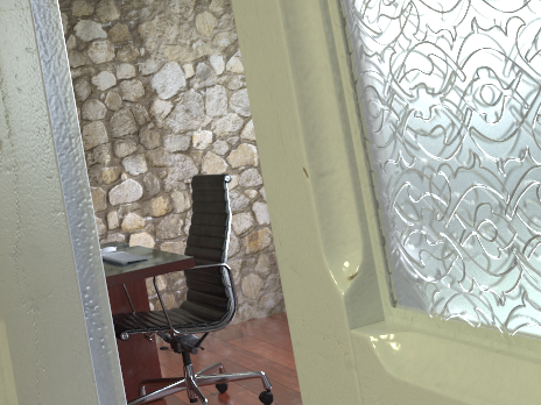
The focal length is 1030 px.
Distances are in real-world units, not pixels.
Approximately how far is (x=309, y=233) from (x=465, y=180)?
0.08 meters

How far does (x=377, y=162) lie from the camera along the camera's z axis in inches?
13.2

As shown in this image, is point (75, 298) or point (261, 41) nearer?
point (261, 41)

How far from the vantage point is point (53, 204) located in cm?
88

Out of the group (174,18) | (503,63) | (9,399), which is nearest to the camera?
(503,63)

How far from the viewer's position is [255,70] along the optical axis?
376 millimetres

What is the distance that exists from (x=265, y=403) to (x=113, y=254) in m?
0.93

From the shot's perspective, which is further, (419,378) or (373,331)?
(373,331)

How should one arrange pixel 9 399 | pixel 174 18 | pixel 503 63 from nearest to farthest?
pixel 503 63, pixel 9 399, pixel 174 18

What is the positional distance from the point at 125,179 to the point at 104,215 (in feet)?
0.81

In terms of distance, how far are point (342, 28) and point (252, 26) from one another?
0.04 meters

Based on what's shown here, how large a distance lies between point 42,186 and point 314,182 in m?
0.57

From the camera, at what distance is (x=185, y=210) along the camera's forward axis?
251 inches

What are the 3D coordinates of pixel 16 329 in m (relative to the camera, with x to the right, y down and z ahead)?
(-0.21, 0.11, 0.87)

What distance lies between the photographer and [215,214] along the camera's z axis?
4.60 m

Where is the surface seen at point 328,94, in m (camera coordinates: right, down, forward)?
(0.02, -0.04, 0.35)

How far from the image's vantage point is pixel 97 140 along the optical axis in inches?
243

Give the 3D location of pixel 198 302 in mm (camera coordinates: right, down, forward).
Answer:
(-326, 446, 4753)

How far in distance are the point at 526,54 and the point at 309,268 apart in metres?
0.14

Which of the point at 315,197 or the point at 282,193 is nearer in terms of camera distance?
the point at 315,197

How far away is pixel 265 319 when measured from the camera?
21.3ft

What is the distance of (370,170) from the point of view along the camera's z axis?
340 millimetres

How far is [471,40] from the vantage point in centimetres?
27
